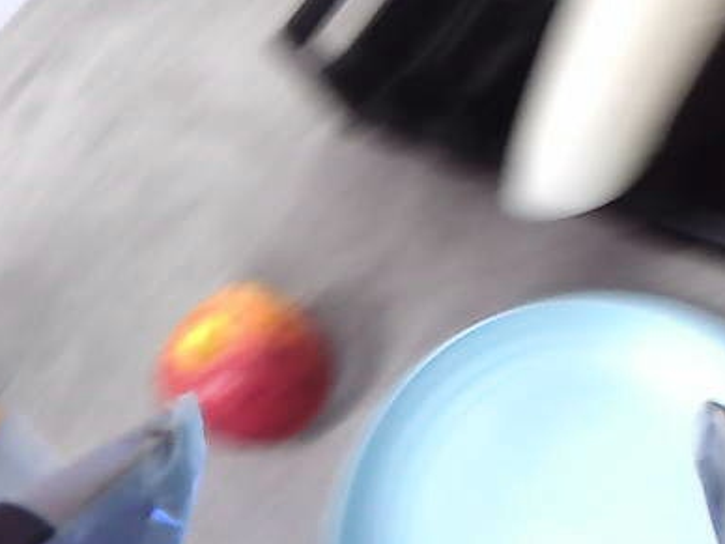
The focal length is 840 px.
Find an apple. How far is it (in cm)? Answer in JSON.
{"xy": [245, 363], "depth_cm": 37.4}
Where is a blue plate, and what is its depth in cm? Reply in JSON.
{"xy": [567, 488], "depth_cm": 34.2}
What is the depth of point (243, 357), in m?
0.375
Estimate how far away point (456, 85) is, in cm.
41.5
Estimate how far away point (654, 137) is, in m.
0.309
